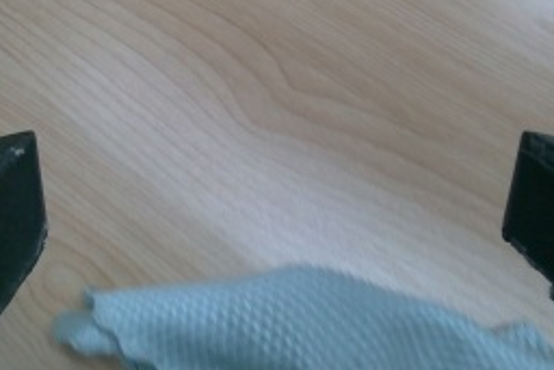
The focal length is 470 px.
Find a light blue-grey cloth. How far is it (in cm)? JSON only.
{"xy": [314, 323], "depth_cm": 15.2}
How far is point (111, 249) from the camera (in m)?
0.17
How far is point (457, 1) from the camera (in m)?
0.23
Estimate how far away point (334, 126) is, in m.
0.20
